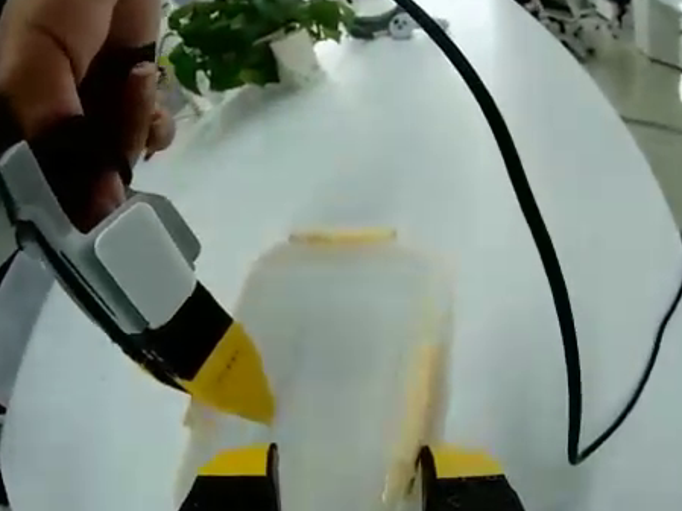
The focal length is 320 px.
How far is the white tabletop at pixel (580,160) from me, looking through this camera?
9.2 inches.
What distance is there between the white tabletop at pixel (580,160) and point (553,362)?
7.9 inches.
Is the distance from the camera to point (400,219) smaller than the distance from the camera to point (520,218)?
No.
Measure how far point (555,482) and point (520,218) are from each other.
7.4 inches.
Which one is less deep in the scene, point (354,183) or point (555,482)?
Point (555,482).
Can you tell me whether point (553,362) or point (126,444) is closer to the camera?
Point (553,362).
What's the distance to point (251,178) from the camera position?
16.0 inches.
